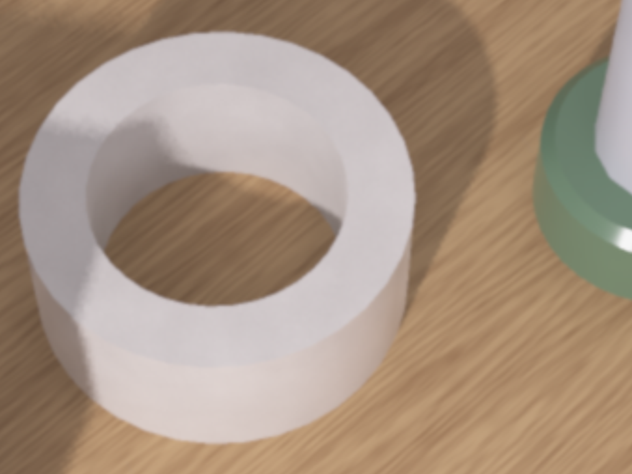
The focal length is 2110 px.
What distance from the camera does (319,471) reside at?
616 mm

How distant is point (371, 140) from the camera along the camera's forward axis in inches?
24.32

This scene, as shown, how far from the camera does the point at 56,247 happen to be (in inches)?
23.56

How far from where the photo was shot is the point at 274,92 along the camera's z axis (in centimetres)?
62.7

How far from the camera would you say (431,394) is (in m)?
0.629

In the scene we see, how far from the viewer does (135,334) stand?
0.584 m

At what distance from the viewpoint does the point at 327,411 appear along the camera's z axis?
2.050ft

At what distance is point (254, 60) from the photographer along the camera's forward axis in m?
0.633
